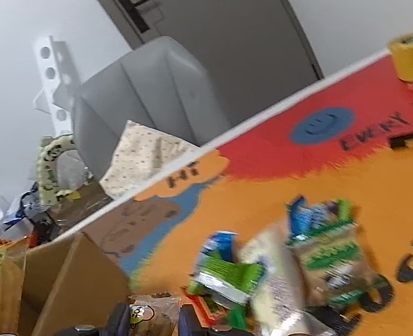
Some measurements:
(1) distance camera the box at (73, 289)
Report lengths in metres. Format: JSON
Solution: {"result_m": 0.28}
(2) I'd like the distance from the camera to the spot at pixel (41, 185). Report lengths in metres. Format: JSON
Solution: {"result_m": 1.68}
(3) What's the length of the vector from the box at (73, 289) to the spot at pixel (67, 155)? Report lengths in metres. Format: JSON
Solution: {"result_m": 1.56}
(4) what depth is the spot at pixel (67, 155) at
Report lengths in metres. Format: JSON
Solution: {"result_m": 1.72}
